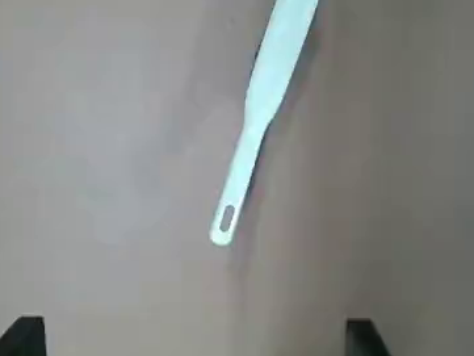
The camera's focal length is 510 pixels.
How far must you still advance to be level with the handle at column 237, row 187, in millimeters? Close to 365 millimeters.
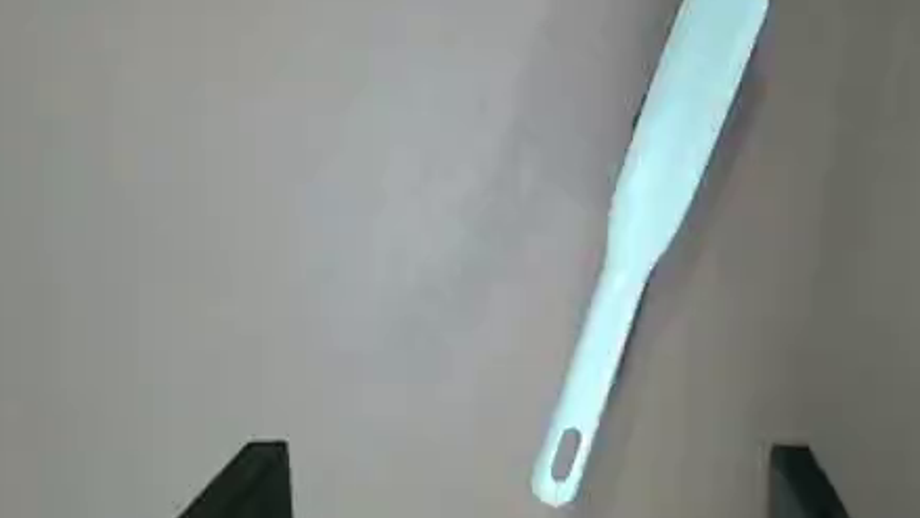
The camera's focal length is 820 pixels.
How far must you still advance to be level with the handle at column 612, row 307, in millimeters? Close to 258 millimeters.
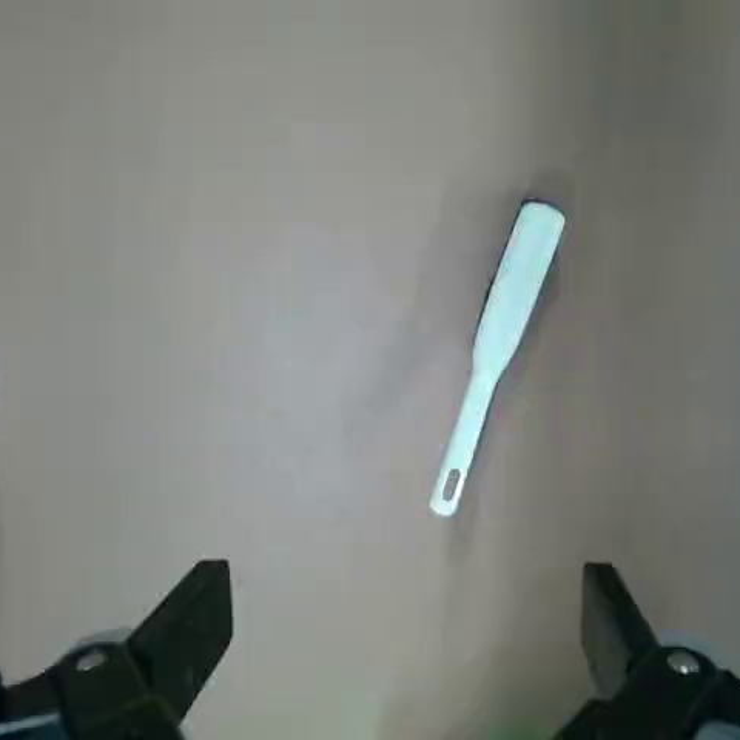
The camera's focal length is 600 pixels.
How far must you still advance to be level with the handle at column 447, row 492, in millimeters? Close to 350 millimeters.
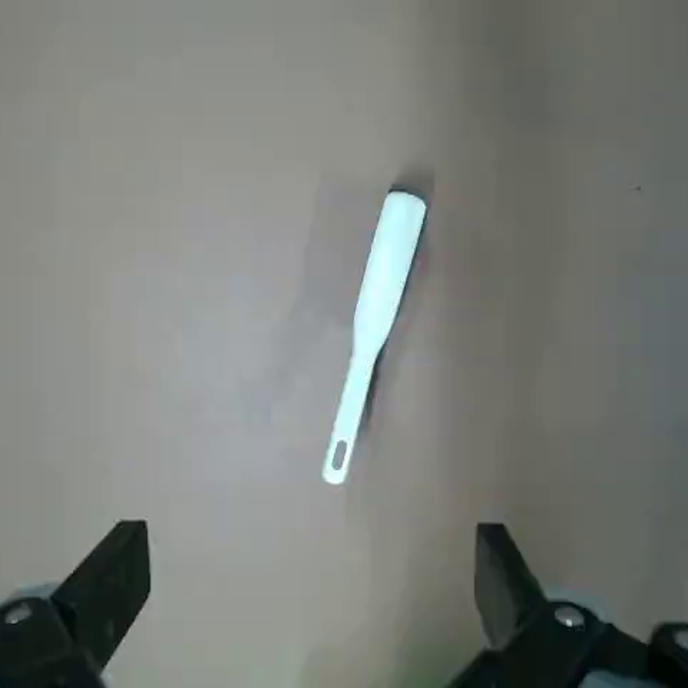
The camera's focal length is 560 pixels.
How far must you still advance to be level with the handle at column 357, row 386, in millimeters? Close to 376 millimeters.
